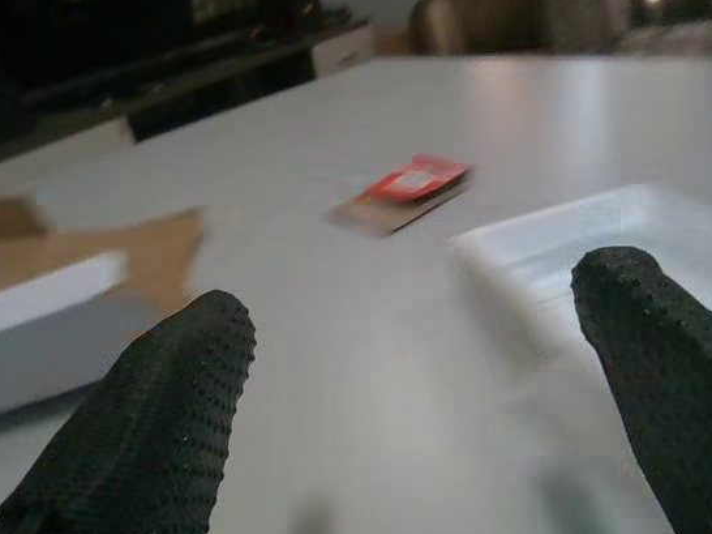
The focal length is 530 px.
(1) Tell me the distance between the camera and the point at (13, 240). (Unit: centimetres)
Solution: 40.9 cm
(2) I need to know if the point at (474, 337) is closer than 61 cm to the camera. Yes or no?
Solution: yes
(3) The point at (480, 195): less than 20 cm from camera? Yes or no?
Solution: no
